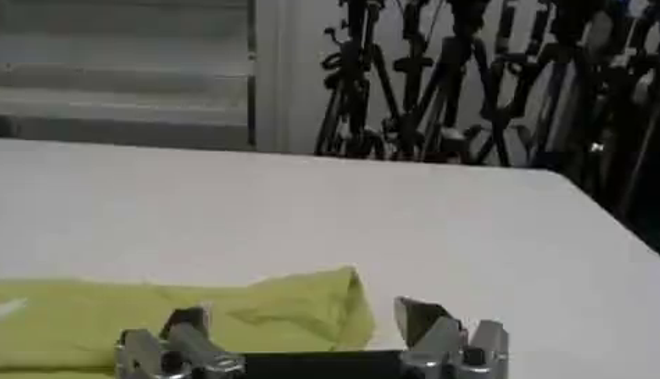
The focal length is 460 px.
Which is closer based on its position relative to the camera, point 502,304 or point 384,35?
point 502,304

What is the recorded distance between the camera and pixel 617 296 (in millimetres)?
402

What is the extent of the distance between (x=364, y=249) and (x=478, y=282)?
0.348 feet

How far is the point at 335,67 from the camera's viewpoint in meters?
1.325

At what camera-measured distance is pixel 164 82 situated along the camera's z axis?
133.3 cm

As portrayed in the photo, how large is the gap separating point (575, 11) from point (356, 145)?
622mm

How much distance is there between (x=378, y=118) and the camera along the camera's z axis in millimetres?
1529

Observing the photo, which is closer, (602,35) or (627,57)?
(602,35)

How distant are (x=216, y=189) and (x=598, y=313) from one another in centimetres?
40.4

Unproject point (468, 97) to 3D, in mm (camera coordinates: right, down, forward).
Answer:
(403, -266, 1395)

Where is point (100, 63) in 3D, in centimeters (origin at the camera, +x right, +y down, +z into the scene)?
(-72.4, -39.8, 142.0)

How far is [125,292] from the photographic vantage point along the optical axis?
13.81 inches

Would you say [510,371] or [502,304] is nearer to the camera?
[510,371]

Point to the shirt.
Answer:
(113,328)

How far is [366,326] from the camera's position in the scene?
328 mm

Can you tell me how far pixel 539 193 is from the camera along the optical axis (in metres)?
0.603

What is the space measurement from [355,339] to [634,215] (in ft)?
4.367

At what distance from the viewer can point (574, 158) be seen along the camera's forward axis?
1.175 m
